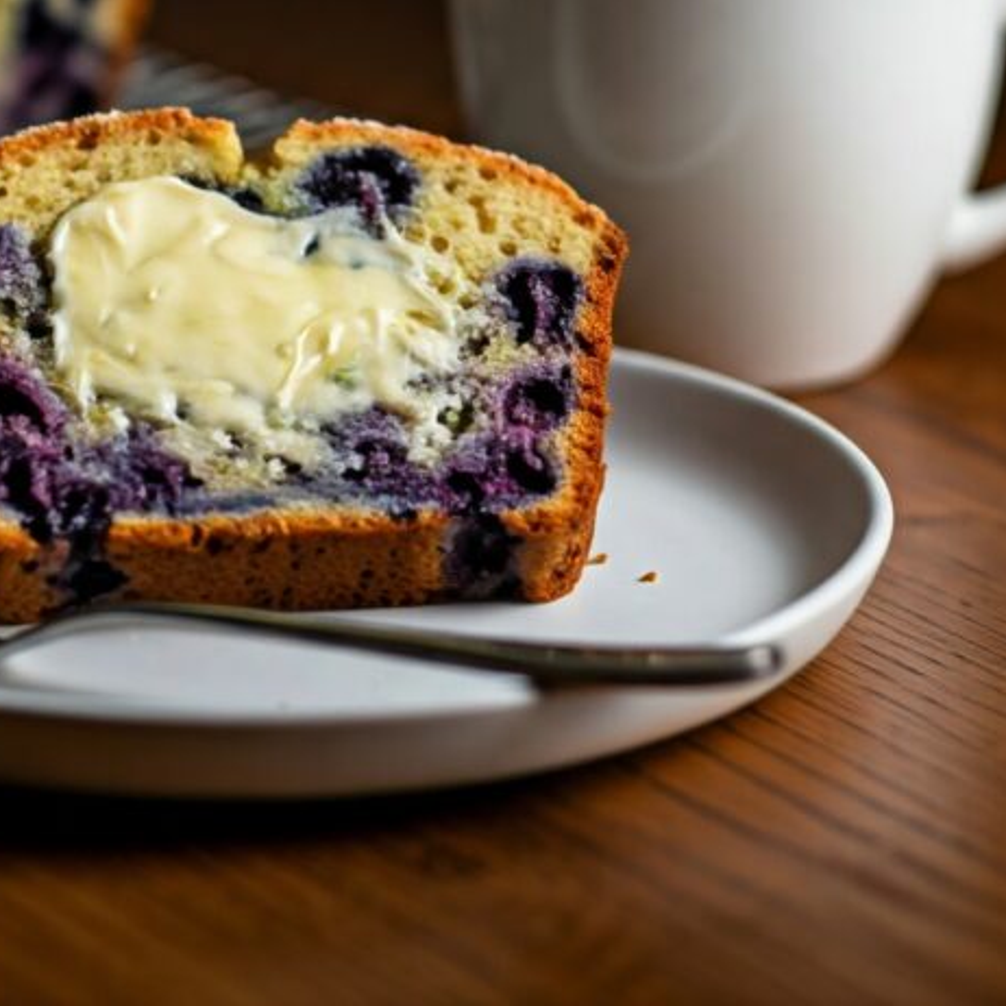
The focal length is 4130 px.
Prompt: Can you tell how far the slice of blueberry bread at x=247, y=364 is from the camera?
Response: Somewhere near 568 mm.

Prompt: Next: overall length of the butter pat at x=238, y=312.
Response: around 56 mm

